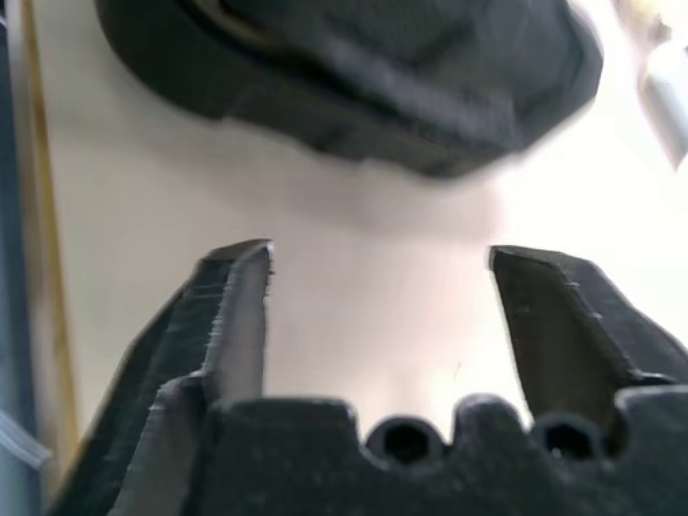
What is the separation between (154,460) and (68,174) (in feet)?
0.259

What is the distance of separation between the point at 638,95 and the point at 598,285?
43.8 cm

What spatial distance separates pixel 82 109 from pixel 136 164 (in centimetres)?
1.8

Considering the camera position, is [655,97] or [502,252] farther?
[655,97]

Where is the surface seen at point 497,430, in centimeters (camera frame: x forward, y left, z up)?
(6.1, -1.7, -1.9)

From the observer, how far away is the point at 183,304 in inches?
3.45

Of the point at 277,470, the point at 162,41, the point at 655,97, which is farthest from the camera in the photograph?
the point at 655,97

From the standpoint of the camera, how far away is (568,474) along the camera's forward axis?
0.184ft

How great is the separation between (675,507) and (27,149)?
0.134m

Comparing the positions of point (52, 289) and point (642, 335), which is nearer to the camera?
point (642, 335)

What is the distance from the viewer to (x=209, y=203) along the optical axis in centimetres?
13.7

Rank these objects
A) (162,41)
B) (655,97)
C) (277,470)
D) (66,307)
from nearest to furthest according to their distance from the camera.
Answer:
(277,470) → (66,307) → (162,41) → (655,97)

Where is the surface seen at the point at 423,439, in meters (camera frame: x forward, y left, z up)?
(0.064, -0.009, -0.021)

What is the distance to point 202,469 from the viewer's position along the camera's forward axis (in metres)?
0.057

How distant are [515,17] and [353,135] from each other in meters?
0.059

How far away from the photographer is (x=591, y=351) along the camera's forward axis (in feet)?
0.226

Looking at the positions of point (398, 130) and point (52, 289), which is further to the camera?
point (398, 130)

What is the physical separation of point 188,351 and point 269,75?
9.2 centimetres

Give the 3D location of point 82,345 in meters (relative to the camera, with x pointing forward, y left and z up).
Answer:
(0.099, 0.048, -0.016)

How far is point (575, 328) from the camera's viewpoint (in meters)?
0.072

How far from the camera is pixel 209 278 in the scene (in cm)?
9.7

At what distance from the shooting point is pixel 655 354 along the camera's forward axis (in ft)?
0.217

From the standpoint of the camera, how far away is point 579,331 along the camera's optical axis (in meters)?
0.072
